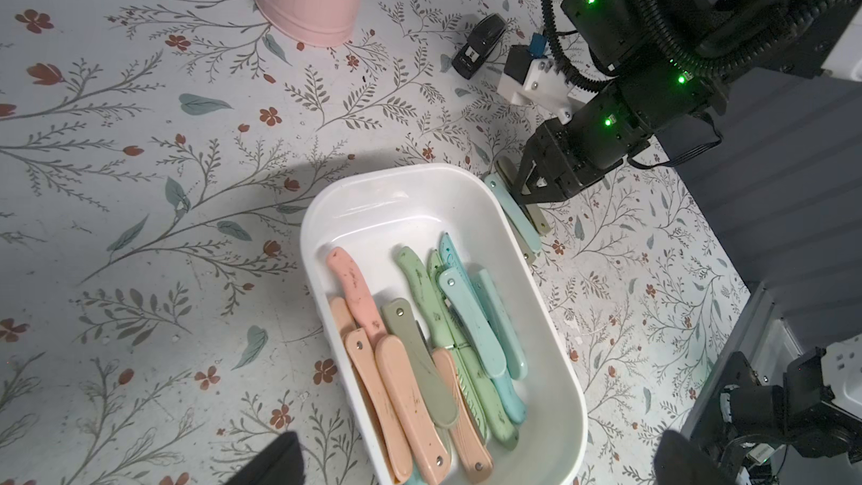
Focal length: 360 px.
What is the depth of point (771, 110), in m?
0.573
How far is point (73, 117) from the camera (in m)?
0.234
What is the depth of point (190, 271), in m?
0.238
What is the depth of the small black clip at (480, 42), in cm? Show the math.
True span ≈ 8.7 cm
Edge pixels: (459, 74), (499, 15)
Span in the image = sqrt((499 - 459)^2 + (74 - 15)^2) = 71 px
Distance from the camera = focal length * true span / span in the image = 360 * 8.7 / 71 = 44.1 cm
